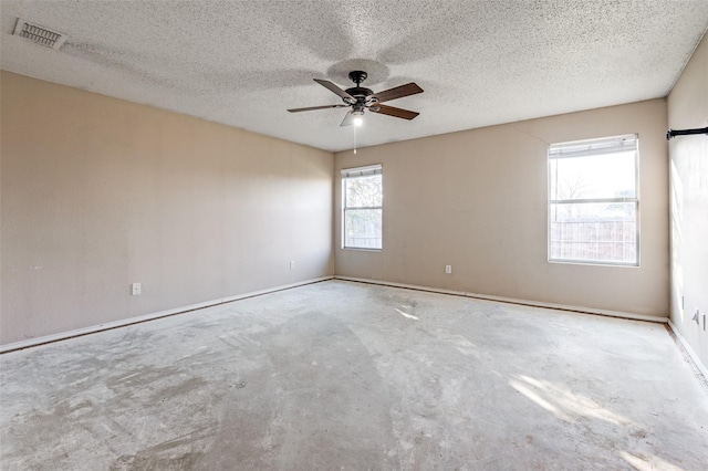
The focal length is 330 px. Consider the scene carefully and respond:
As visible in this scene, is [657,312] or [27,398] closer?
[27,398]

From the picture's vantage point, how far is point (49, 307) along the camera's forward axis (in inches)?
124

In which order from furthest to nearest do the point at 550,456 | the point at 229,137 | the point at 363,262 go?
the point at 363,262 > the point at 229,137 > the point at 550,456

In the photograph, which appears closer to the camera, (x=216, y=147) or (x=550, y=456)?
(x=550, y=456)

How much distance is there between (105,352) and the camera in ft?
9.34

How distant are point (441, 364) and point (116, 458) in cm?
210

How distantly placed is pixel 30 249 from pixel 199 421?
2.62 m

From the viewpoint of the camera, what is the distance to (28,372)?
8.13 ft

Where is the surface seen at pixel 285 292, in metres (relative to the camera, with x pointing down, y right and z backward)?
(0.90, -1.07, -5.14)

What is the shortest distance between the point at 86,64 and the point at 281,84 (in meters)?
1.65

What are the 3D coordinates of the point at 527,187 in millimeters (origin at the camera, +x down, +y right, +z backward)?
(-651, 2342, -4410)

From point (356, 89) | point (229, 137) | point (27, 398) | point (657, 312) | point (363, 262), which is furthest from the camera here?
point (363, 262)

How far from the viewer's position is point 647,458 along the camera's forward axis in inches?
61.6

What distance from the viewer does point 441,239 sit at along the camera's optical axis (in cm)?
515

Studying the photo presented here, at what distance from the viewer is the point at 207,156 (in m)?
4.42

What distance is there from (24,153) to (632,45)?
524 cm

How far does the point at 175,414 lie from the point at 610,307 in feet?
14.9

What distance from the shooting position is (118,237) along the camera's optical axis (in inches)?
142

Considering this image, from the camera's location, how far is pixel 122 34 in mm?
2393

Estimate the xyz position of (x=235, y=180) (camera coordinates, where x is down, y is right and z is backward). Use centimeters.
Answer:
(-80, -173, -475)

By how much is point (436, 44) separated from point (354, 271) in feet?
14.1

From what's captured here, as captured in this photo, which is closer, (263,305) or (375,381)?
(375,381)

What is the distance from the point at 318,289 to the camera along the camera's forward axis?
539cm
